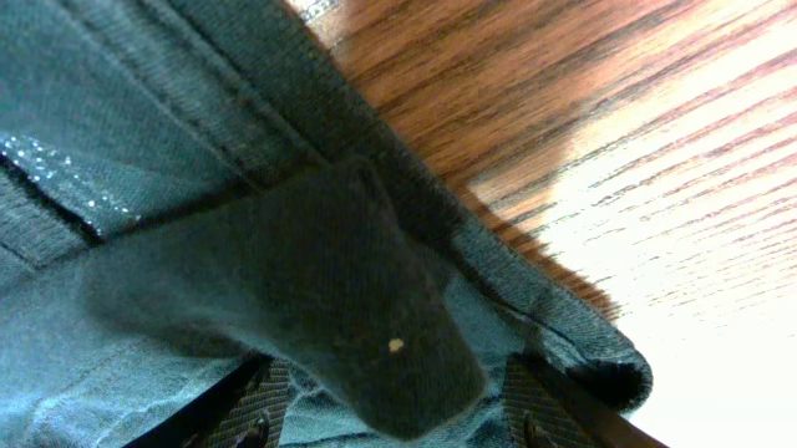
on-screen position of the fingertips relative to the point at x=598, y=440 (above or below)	Above
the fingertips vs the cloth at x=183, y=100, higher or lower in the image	Lower
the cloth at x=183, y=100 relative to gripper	Left 2.9 centimetres, then up 6.3 centimetres, then back 1.4 centimetres
